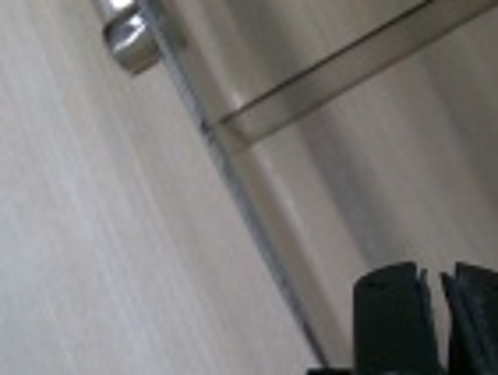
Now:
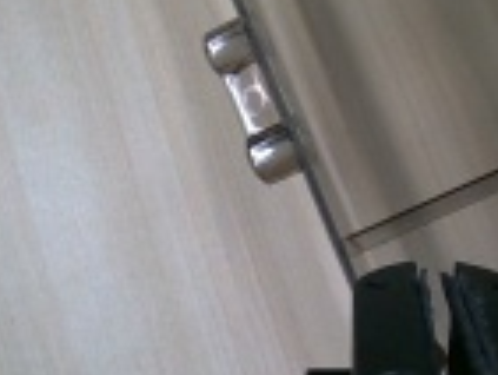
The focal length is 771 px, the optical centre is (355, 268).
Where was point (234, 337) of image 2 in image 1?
[134, 263]
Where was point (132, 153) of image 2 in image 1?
[8, 75]
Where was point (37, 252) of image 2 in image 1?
out of view
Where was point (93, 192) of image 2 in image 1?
out of view
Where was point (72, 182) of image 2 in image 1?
out of view
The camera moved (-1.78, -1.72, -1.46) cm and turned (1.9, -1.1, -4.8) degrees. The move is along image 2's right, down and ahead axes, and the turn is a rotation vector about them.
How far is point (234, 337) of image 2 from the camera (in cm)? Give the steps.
In image 1: (134, 263)
Lens distortion: small
Corrected for the turn = (134, 263) rotated by (-1.9, 1.1, 4.8) degrees = (150, 271)
Shift in x = 150 - 234 = -84 px
Pixels from centre = 150 - 355 = -205 px
Depth = (focal length · move right - pixels from centre · move ahead) / shift = (771 · (-1.78) - (-205) · (-1.46)) / (-84) = (-1372.38 - 299.3) / (-84) = -1671.68 / (-84) = 19.9 cm
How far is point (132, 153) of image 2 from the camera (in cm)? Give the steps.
In image 1: (8, 75)
Lens distortion: small
Corrected for the turn = (8, 75) rotated by (-1.9, 1.1, 4.8) degrees = (44, 76)
Shift in x = 44 - 132 = -88 px
Pixels from centre = 44 - 355 = -311 px
Depth = (focal length · move right - pixels from centre · move ahead) / shift = (771 · (-1.78) - (-311) · (-1.46)) / (-88) = (-1372.38 - 454.06) / (-88) = -1826.44 / (-88) = 20.8 cm
